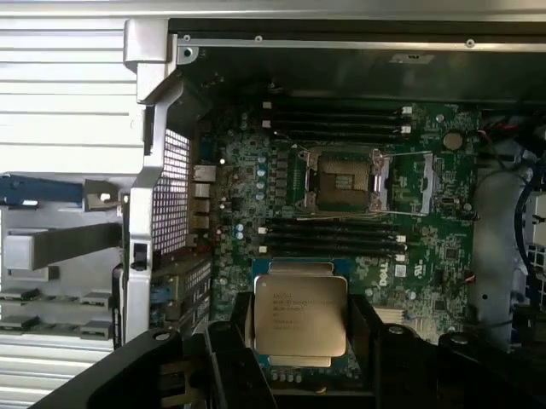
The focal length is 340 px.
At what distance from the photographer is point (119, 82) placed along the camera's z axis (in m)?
0.412

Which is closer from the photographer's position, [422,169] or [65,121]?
[422,169]

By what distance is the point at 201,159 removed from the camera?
1.226ft

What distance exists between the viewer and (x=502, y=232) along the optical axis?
0.371 meters

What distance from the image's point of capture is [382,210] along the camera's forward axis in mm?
364

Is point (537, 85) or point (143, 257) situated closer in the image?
point (143, 257)

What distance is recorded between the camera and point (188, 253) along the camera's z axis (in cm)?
34.8

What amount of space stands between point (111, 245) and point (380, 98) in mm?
355

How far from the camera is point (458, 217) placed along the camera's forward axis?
36.5cm

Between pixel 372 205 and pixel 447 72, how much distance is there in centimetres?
14.9

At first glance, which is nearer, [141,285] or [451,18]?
[141,285]

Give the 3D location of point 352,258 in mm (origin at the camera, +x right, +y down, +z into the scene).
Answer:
(90, 56, 376)

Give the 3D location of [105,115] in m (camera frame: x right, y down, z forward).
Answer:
(-0.208, -0.116, 0.415)

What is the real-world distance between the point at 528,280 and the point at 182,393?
0.393m

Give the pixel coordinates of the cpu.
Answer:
[300, 314]

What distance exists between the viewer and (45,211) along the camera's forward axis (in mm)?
419

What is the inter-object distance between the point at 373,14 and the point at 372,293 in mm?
316

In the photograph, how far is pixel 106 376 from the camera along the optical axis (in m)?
0.076
